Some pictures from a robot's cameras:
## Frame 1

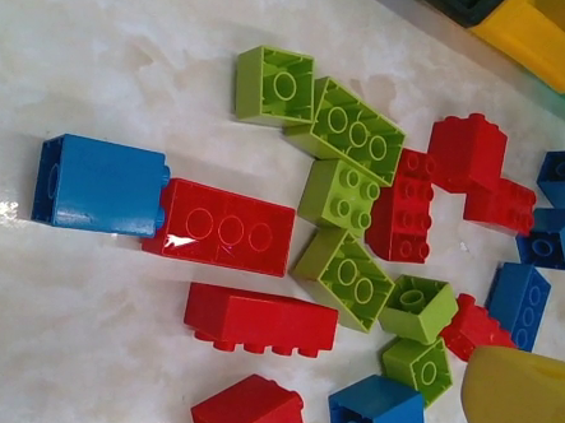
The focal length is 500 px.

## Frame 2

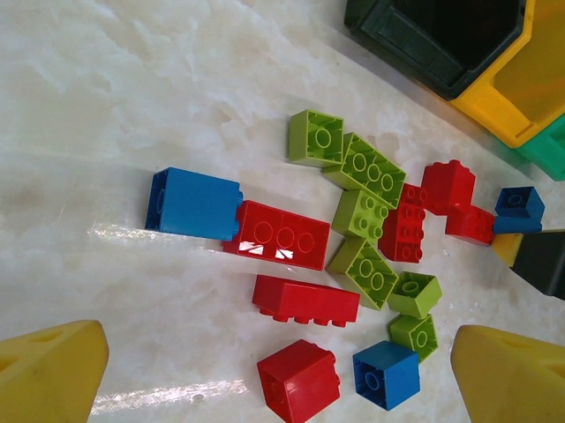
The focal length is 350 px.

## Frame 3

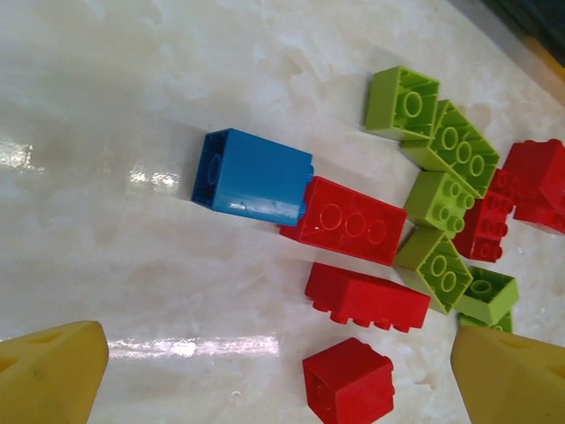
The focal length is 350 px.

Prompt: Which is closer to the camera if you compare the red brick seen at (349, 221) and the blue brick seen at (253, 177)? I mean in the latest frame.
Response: The blue brick sits closer.

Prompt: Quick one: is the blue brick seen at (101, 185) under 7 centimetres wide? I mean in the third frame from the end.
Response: yes

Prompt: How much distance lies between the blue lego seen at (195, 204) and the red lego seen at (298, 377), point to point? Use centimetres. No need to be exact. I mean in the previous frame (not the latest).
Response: About 12 centimetres apart.

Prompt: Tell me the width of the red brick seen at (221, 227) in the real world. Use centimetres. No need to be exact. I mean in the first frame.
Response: I'd estimate 3 centimetres.

